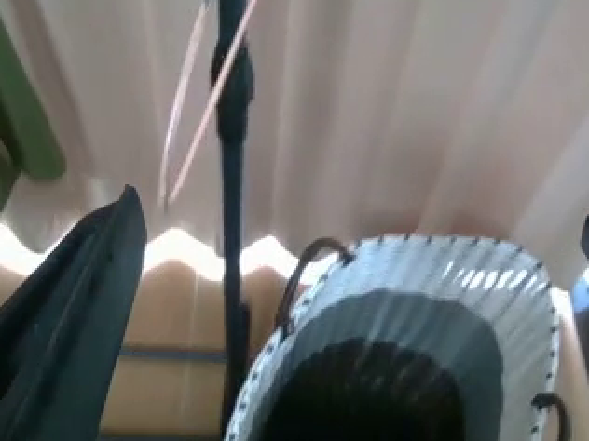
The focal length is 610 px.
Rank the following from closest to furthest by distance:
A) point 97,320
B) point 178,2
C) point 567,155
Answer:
point 97,320 < point 178,2 < point 567,155

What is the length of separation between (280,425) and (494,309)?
368 mm

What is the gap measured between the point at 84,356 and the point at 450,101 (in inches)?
31.93

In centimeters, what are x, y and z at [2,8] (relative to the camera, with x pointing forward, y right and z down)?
(65.4, -30.1, -22.0)

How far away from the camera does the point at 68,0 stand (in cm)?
65.5

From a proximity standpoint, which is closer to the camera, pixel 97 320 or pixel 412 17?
pixel 97 320

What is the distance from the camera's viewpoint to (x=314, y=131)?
880mm

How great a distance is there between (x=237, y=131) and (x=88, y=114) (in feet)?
1.29

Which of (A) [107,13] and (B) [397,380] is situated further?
(B) [397,380]

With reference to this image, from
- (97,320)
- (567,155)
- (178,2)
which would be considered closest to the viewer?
(97,320)

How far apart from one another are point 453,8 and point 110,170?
53.2 centimetres

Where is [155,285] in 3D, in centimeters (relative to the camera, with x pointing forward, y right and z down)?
(112.1, -25.0, 12.0)

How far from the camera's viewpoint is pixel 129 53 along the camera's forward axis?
725mm

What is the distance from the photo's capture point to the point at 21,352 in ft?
0.30

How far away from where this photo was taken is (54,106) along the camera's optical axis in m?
0.79

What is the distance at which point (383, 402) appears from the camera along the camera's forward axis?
0.97 m

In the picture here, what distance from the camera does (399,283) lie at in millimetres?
844

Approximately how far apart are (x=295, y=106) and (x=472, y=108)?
253mm

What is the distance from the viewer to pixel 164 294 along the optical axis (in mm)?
1112

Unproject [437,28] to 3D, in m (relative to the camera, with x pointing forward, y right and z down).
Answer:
(0.730, 0.173, -0.230)

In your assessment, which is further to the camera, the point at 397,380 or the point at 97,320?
the point at 397,380

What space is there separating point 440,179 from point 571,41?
303 millimetres

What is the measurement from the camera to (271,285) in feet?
3.74
